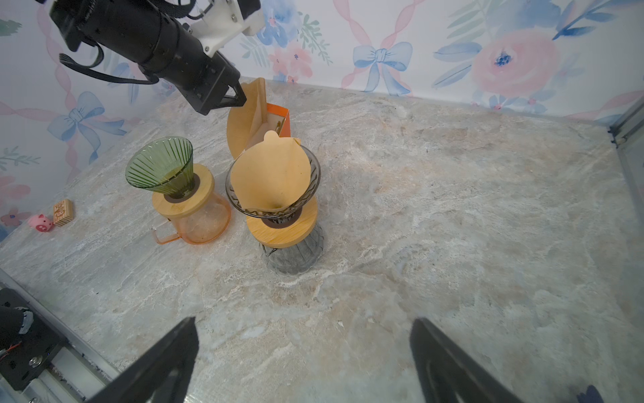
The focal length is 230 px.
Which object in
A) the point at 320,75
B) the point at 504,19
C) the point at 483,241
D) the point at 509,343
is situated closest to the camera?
the point at 509,343

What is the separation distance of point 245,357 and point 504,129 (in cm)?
64.2

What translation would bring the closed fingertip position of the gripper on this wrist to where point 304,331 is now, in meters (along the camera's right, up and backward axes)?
(0.000, -0.126, -0.231)

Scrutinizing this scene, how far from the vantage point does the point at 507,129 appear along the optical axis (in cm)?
48.2

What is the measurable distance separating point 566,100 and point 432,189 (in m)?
0.372

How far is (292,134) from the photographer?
568 mm

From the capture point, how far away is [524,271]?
33.1cm

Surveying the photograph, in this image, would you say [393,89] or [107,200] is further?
[393,89]

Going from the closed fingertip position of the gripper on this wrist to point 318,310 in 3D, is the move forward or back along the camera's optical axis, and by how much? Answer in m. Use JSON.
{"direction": "forward", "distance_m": 0.244}

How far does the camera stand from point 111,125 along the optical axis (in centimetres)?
69.2

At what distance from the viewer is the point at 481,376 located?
0.206 feet

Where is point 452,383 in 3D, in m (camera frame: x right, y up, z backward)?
(0.047, -0.054, -0.071)

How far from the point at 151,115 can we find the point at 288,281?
676 mm

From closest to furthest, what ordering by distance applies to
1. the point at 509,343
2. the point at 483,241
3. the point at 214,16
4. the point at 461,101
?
1. the point at 214,16
2. the point at 509,343
3. the point at 483,241
4. the point at 461,101

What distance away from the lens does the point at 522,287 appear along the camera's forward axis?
0.321 m

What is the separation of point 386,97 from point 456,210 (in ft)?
1.155

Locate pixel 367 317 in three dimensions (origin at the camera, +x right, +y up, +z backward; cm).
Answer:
(9.0, -15.7, -32.5)

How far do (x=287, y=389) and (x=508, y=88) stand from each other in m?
0.708

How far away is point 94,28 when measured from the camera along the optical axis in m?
0.190

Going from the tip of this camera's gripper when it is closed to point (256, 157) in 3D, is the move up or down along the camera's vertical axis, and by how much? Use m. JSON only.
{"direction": "up", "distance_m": 0.102}

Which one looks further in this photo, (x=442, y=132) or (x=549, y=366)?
(x=442, y=132)

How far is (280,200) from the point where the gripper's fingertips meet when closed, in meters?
0.232

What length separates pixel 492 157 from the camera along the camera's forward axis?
45.0 cm

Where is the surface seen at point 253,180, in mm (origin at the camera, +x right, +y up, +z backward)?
(-65, 25, -285)

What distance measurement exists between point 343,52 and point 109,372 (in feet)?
2.535

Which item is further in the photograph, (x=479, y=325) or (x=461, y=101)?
(x=461, y=101)

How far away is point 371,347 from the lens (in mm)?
305
